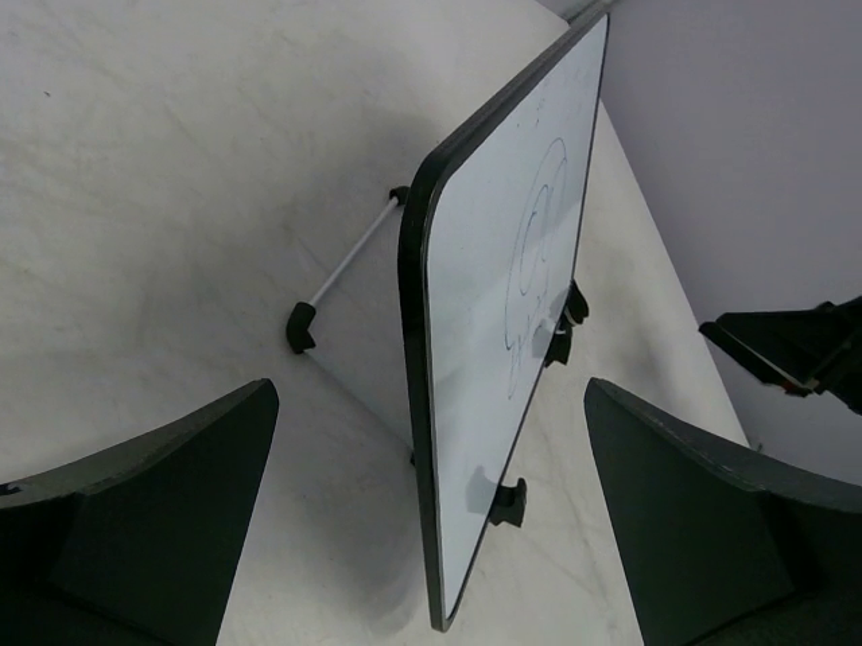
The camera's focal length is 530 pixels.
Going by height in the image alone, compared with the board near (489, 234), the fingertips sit lower.
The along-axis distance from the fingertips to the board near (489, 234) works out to 4.5 cm.
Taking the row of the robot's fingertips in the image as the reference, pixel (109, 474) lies below it.
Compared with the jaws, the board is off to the right.
